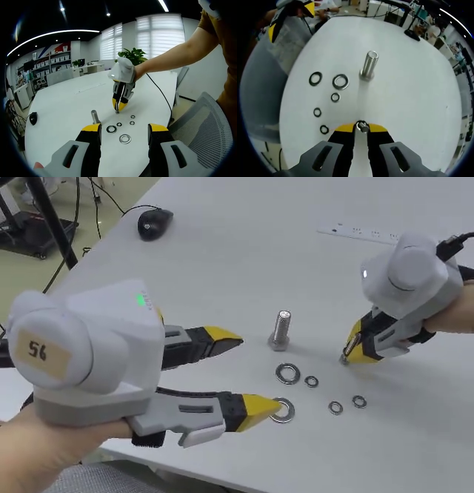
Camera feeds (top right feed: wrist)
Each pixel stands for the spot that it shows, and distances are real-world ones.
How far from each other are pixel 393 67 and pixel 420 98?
11.6 centimetres

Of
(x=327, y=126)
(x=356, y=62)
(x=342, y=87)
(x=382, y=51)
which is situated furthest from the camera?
(x=382, y=51)

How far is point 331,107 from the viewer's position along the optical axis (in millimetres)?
141

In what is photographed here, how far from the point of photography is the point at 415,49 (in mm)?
237

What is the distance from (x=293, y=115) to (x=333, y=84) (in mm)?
122

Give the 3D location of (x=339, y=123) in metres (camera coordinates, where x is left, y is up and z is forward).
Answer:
(0.034, -0.061, 0.133)

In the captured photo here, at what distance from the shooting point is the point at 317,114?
0.438 feet

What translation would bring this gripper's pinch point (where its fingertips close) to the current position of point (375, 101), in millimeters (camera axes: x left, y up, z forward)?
(-29, 39, 26)

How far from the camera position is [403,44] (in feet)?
0.769

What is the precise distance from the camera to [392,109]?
5.86 inches

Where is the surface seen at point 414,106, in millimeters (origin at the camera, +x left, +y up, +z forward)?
(-138, -41, 154)

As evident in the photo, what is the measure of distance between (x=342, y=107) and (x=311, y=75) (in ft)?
0.345

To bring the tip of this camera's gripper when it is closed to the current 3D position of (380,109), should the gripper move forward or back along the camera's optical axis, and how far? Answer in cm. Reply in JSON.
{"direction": "forward", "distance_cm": 2.1}

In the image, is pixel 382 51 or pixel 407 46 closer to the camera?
pixel 382 51

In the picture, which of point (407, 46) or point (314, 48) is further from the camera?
point (407, 46)

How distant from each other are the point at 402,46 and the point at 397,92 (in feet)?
0.643

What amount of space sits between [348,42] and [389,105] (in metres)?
0.203

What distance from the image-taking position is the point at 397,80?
17.3 centimetres

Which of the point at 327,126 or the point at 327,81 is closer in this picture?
the point at 327,126

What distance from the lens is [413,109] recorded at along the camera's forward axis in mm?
151

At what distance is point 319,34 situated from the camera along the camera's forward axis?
0.219 meters

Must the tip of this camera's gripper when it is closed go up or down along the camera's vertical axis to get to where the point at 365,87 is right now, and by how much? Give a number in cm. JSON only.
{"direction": "up", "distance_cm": 6.6}

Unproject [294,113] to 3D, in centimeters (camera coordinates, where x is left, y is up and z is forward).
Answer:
(14.2, -5.3, 12.7)

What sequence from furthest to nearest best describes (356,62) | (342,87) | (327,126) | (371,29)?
(371,29) → (356,62) → (342,87) → (327,126)

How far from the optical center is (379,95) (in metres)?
0.157

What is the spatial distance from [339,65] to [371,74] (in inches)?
3.02

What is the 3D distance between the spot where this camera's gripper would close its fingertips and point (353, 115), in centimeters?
2.4
